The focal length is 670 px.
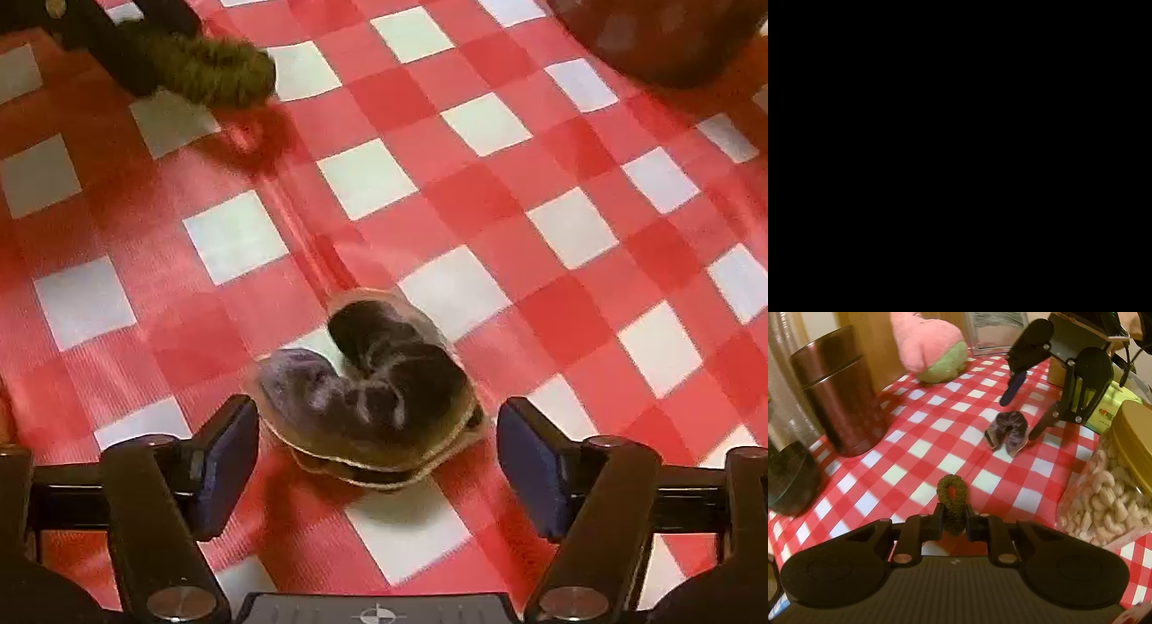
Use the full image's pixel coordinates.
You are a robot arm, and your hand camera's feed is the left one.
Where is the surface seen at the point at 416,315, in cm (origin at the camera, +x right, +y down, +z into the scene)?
(0.9, 0.1, 18.8)

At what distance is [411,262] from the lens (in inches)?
8.84

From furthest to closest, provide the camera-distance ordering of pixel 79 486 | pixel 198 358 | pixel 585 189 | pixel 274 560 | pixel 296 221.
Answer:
pixel 585 189 → pixel 296 221 → pixel 198 358 → pixel 274 560 → pixel 79 486

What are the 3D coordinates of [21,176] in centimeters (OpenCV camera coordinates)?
(-13.2, -4.7, 21.4)

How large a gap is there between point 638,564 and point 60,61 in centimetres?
26.3

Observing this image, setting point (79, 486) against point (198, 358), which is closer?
point (79, 486)

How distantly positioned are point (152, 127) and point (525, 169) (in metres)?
0.14

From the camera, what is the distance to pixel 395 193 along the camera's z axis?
0.23m

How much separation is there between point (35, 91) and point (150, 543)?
21.9 centimetres

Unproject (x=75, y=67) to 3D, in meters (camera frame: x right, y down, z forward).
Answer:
(-0.124, -0.096, 0.235)

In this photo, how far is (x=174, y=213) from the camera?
0.721ft

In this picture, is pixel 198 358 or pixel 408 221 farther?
pixel 408 221

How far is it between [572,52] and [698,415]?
171 millimetres

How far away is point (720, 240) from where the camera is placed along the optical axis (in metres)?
0.25

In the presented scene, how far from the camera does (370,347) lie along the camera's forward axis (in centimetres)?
18.3

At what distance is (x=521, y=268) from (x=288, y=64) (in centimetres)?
12.1

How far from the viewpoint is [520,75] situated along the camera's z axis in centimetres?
26.9

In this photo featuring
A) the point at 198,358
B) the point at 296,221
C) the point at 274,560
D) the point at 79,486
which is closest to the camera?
the point at 79,486

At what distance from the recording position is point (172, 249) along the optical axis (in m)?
0.21

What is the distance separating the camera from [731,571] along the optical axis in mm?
66

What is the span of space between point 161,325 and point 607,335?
149 millimetres

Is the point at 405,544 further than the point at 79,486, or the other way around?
the point at 405,544

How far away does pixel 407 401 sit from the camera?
166 millimetres
